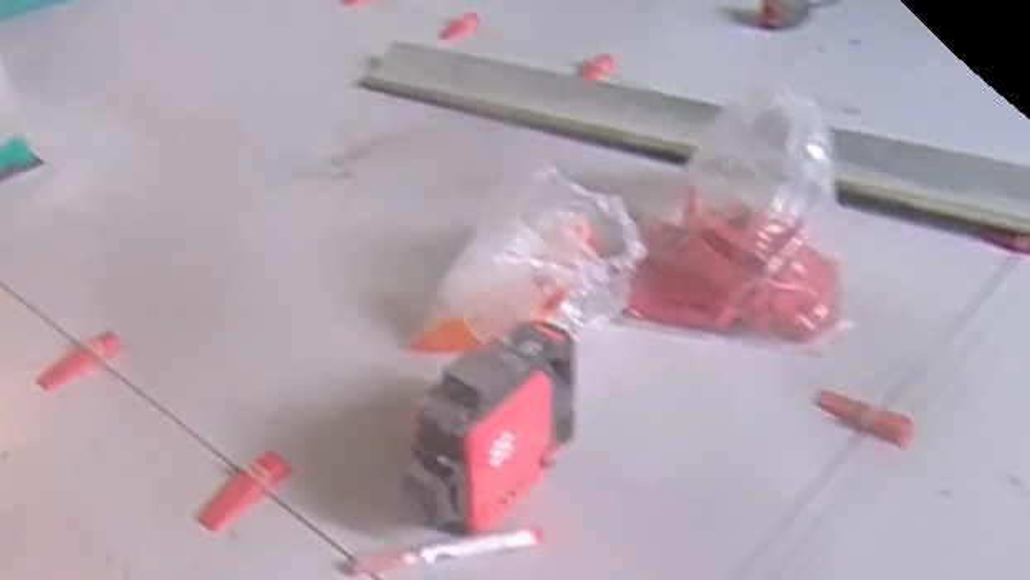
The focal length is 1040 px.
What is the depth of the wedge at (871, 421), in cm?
82.1
